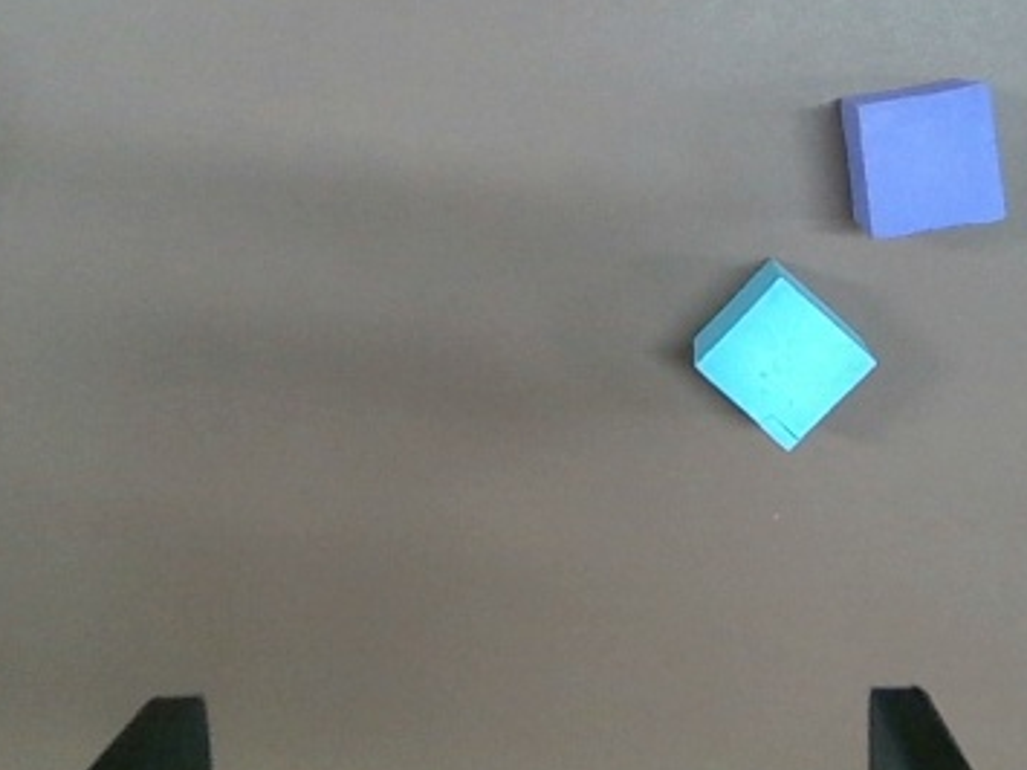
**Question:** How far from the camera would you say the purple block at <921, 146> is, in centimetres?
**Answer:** Somewhere near 49.3 centimetres.

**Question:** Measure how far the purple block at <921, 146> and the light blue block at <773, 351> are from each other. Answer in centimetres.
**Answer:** Roughly 11.3 centimetres in a straight line.

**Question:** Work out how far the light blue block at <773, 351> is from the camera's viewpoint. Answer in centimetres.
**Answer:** I'd estimate 51.8 centimetres.

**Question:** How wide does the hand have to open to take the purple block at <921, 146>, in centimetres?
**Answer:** Around 6.5 centimetres across.

